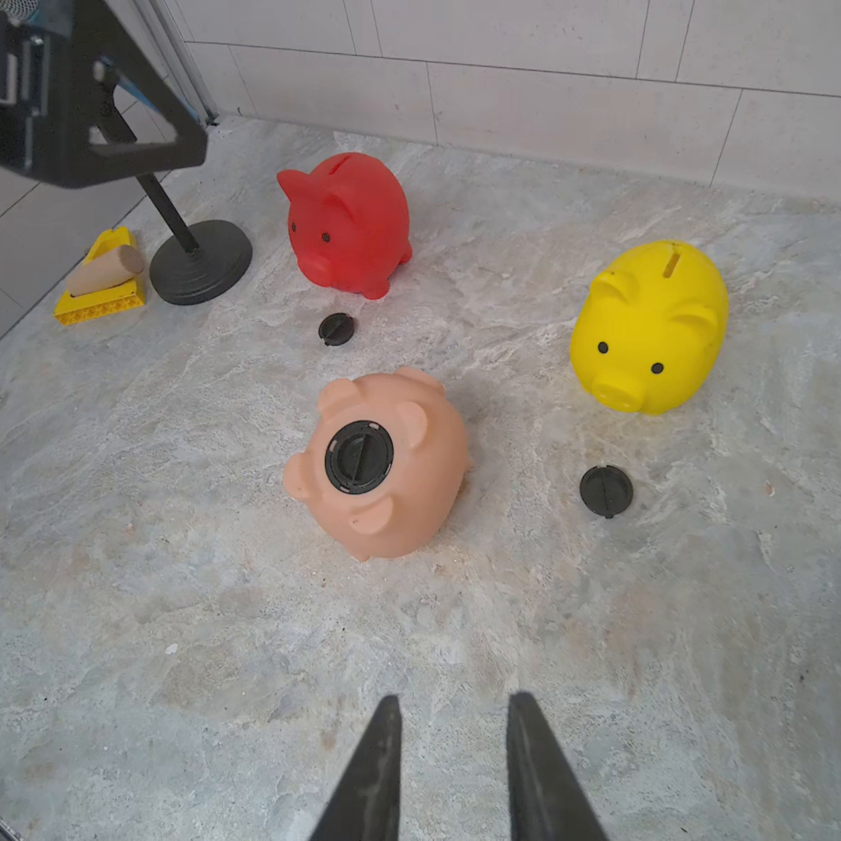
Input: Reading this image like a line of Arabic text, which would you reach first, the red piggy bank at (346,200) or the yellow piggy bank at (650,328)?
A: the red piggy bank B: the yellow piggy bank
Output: B
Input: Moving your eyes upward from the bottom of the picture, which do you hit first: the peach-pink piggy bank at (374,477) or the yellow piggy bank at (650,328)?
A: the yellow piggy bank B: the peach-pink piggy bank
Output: B
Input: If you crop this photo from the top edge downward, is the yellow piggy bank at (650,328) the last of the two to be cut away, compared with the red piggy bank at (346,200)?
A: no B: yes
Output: B
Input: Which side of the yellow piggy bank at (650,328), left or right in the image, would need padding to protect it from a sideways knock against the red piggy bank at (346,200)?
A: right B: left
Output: B
